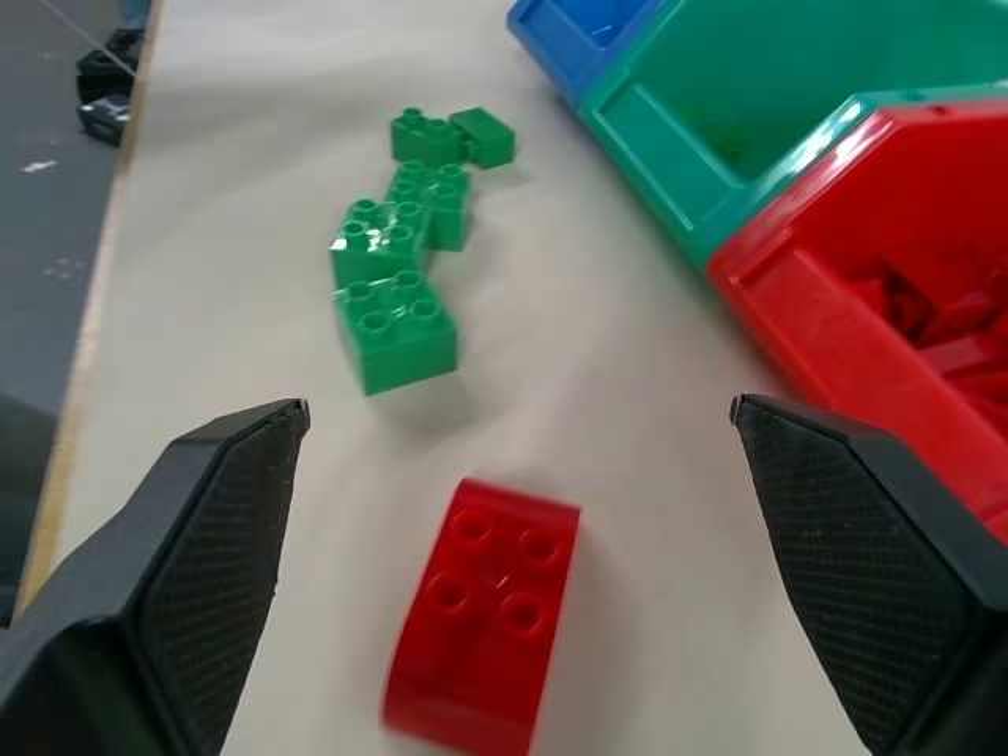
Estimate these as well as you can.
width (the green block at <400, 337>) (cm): 3.2
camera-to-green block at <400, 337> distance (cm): 18.8
